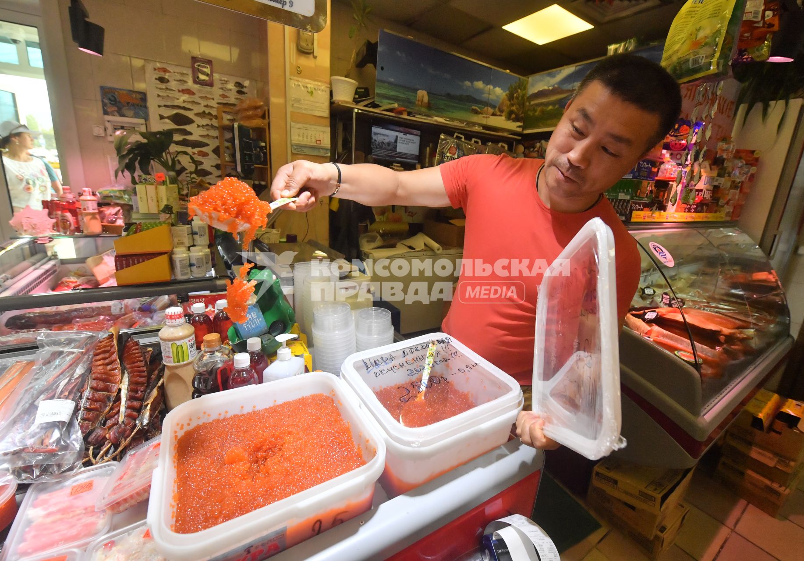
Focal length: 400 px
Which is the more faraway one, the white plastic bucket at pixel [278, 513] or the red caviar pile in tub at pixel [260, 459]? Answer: The red caviar pile in tub.
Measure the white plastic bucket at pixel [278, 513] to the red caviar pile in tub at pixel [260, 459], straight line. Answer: 5.3 inches.
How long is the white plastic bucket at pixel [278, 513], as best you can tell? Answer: 12.9 inches.
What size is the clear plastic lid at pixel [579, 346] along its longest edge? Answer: 13.5 inches.
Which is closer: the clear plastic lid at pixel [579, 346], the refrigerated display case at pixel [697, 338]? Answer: The clear plastic lid.
